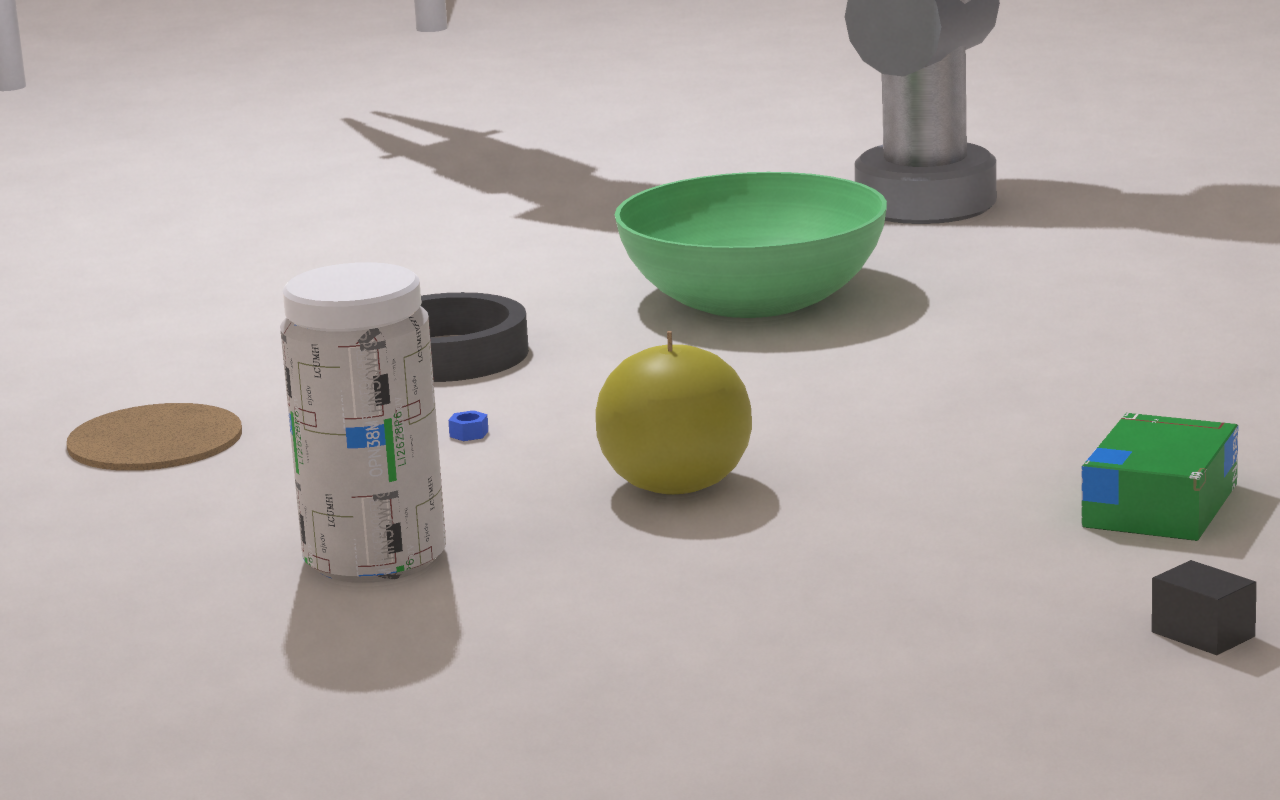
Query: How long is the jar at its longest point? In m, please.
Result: 0.15
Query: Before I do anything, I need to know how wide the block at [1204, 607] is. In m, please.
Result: 0.05
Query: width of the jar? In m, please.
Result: 0.07
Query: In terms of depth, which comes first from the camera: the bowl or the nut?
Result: nut
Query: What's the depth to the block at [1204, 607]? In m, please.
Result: 1.27
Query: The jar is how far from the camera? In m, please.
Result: 1.37
